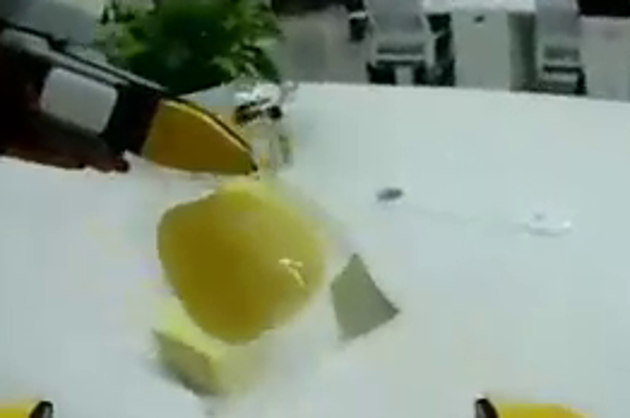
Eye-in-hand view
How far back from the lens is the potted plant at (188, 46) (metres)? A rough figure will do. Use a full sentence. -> From the viewpoint of this photo, the potted plant at (188, 46) is 0.88 m away.
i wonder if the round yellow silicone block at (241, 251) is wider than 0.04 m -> Yes.
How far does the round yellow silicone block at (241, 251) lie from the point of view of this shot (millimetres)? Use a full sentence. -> Looking through the camera, the round yellow silicone block at (241, 251) is about 220 mm away.
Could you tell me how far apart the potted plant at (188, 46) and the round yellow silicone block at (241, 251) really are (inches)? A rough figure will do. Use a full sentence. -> The segment joining the potted plant at (188, 46) and the round yellow silicone block at (241, 251) has a length of 28 in.
